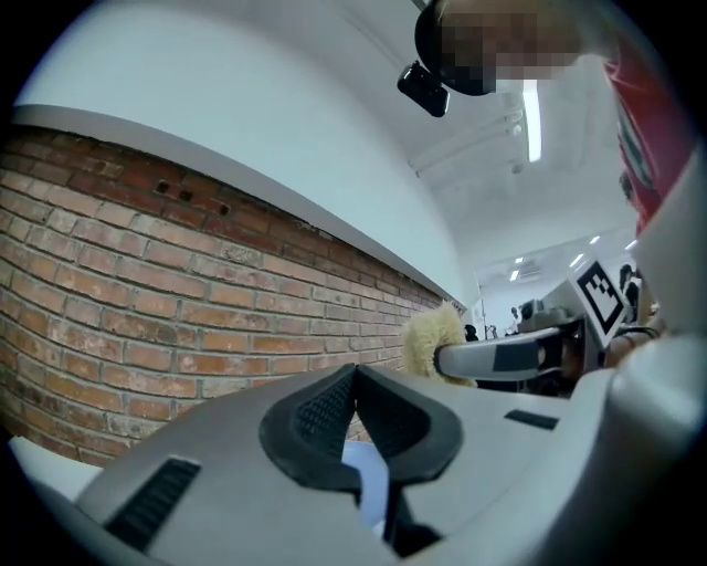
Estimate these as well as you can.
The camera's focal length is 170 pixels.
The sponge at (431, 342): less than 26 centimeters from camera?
yes
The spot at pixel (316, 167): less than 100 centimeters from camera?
yes
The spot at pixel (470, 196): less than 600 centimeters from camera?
yes
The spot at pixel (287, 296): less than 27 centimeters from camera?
no
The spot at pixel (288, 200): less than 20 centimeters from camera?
no
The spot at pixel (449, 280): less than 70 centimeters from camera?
no
